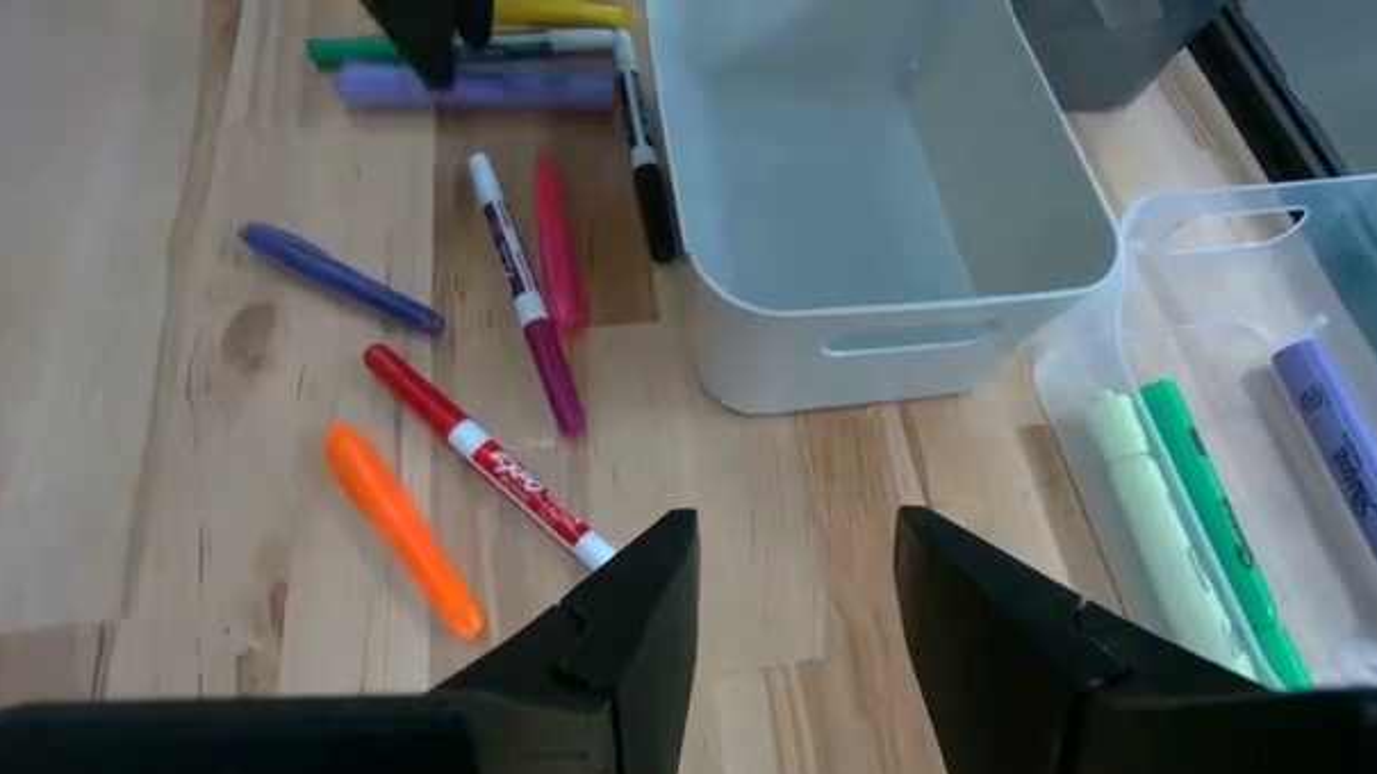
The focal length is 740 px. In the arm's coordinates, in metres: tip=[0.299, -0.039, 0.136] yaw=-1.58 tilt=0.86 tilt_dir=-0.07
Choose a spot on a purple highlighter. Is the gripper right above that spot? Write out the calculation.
Purple highlighter: at (374, 87)
Going straight down, the gripper lands at: (737, 686)
Error right in the image ≈ -0.161 m
Error up in the image ≈ 0.241 m
Image right, in the arm's axes = (cos(yaw), sin(yaw)) = (cos(-1.58), sin(-1.58)) = (-0.009, -1.000)
Image up, in the arm's axes = (-sin(yaw), cos(yaw)) = (1.000, -0.009)
Move = error right × image right + error up × image up = -0.161 × (-0.009, -1.000) + 0.241 × (1.000, -0.009) = (0.242, 0.159) m
Goal = tip + move = (0.299, -0.039) + (0.242, 0.159) = (0.541, 0.120) m
Length of the move = √(0.242² + 0.159²) = 0.290 m
Lined up (within 0.02 m)? 0.290 ≥ 0.02, so no
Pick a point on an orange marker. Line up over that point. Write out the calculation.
Orange marker: at (365, 476)
Going straight down, the gripper lands at: (737, 686)
Error right in the image ≈ -0.125 m
Error up in the image ≈ 0.061 m
Image right, in the arm's axes = (cos(yaw), sin(yaw)) = (cos(-1.58), sin(-1.58)) = (-0.009, -1.000)
Image up, in the arm's axes = (-sin(yaw), cos(yaw)) = (1.000, -0.009)
Move = error right × image right + error up × image up = -0.125 × (-0.009, -1.000) + 0.061 × (1.000, -0.009) = (0.062, 0.124) m
Goal = tip + move = (0.299, -0.039) + (0.062, 0.124) = (0.361, 0.085) m
Length of the move = √(0.062² + 0.124²) = 0.139 m
Lined up before the move (within 0.02 m)? 0.139 ≥ 0.02, so no
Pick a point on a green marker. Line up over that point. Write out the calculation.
Green marker: at (1164, 399)
Going straight down, the gripper lands at: (737, 686)
Error right in the image ≈ 0.161 m
Error up in the image ≈ 0.102 m
Image right, in the arm's axes = (cos(yaw), sin(yaw)) = (cos(-1.58), sin(-1.58)) = (-0.009, -1.000)
Image up, in the arm's axes = (-sin(yaw), cos(yaw)) = (1.000, -0.009)
Move = error right × image right + error up × image up = 0.161 × (-0.009, -1.000) + 0.102 × (1.000, -0.009) = (0.101, -0.162) m
Goal = tip + move = (0.299, -0.039) + (0.101, -0.162) = (0.400, -0.201) m
Length of the move = √(0.101² + (-0.162)²) = 0.191 m
Lined up before the move (within 0.02 m)? 0.191 ≥ 0.02, so no
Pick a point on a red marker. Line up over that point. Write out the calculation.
Red marker: at (451, 422)
Going straight down, the gripper lands at: (737, 686)
Error right in the image ≈ -0.101 m
Error up in the image ≈ 0.083 m
Image right, in the arm's axes = (cos(yaw), sin(yaw)) = (cos(-1.58), sin(-1.58)) = (-0.009, -1.000)
Image up, in the arm's axes = (-sin(yaw), cos(yaw)) = (1.000, -0.009)
Move = error right × image right + error up × image up = -0.101 × (-0.009, -1.000) + 0.083 × (1.000, -0.009) = (0.084, 0.100) m
Goal = tip + move = (0.299, -0.039) + (0.084, 0.100) = (0.383, 0.061) m
Length of the move = √(0.084² + 0.100²) = 0.131 m
Lined up before the move (within 0.02 m)? 0.131 ≥ 0.02, so no
